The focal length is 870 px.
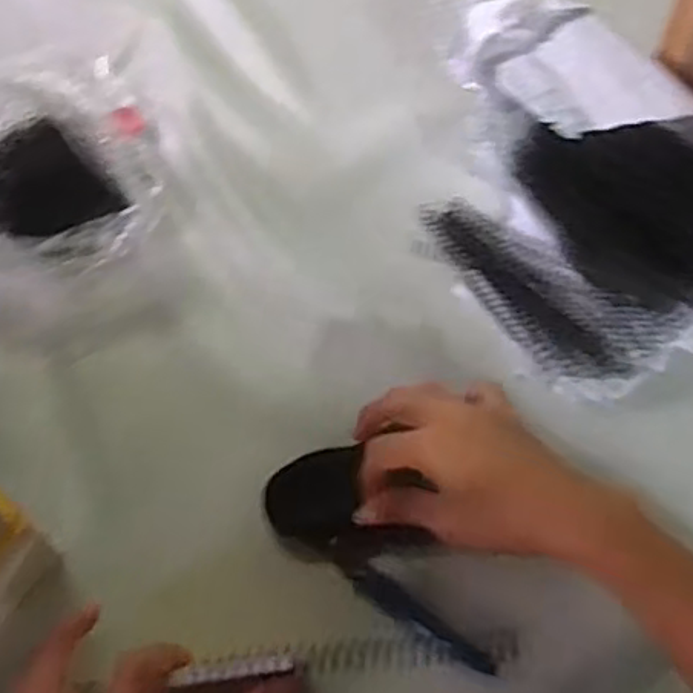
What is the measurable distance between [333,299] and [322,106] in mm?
183

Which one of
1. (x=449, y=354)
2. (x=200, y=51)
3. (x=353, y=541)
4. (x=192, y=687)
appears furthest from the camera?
(x=200, y=51)

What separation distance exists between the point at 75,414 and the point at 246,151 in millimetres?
237

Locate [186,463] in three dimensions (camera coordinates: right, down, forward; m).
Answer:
(-0.097, 0.069, 0.533)

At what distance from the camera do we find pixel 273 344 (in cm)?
57.3

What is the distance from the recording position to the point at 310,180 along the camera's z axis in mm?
643

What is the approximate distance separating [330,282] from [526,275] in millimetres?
133

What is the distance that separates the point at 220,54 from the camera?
27.72 inches

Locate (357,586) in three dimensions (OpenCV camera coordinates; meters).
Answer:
(0.006, 0.131, 0.504)

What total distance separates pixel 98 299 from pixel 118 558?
179mm

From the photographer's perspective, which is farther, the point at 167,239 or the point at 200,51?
the point at 200,51

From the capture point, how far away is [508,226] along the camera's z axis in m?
0.602

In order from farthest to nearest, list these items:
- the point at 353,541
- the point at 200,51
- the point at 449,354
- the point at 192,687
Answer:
the point at 200,51 > the point at 449,354 > the point at 353,541 > the point at 192,687

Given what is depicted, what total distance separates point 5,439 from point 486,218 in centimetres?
34.9

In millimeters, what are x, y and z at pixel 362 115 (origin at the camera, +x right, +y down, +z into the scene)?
(12, -184, 670)

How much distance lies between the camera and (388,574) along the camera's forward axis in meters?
0.501

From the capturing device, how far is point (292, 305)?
1.931 feet

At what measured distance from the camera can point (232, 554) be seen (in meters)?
0.514

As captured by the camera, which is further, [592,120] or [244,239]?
[244,239]

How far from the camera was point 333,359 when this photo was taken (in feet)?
1.866

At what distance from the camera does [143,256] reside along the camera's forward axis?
23.84 inches

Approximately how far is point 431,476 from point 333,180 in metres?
0.283

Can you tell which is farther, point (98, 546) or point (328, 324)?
point (328, 324)
